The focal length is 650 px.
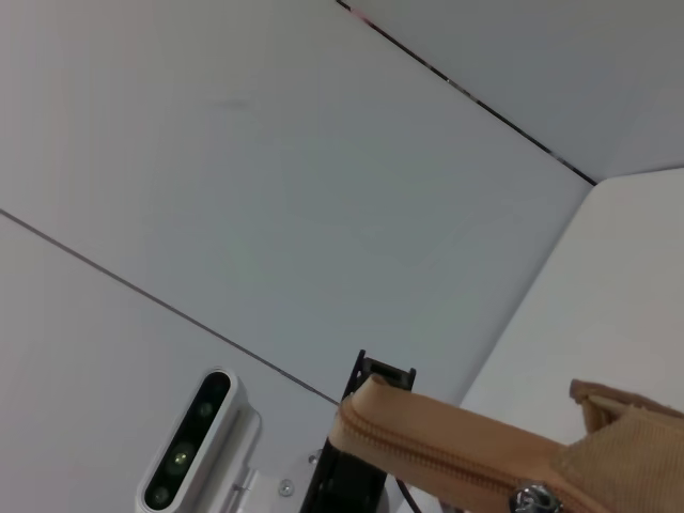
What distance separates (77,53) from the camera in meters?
0.698

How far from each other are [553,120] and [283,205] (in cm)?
31.7

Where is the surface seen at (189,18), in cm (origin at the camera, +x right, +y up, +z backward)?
(-17.5, 26.3, -71.8)

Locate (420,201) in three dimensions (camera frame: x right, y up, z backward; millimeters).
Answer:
(86, 68, -777)

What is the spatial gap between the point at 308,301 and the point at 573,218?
34.1 cm

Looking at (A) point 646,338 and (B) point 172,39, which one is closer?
(A) point 646,338

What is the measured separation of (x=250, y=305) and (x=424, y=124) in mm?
297

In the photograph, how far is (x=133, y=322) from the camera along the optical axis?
721mm

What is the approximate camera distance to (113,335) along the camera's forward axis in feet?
2.356

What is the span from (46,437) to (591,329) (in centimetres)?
58.3

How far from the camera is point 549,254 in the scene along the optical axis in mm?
801

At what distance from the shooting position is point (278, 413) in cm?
75.7

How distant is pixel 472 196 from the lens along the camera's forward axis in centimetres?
78.9

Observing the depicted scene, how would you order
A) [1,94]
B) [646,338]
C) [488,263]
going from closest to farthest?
[646,338] → [1,94] → [488,263]

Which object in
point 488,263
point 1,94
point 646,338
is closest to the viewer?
point 646,338

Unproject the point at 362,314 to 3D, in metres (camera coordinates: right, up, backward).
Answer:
(0.016, -0.068, -0.771)

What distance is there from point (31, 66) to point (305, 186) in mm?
314

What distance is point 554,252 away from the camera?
79.2cm

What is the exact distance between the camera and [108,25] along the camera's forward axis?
703 millimetres

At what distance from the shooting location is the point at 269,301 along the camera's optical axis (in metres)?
0.749

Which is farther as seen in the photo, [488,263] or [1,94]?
[488,263]

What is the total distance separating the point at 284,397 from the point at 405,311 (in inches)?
6.90

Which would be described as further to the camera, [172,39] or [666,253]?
[172,39]
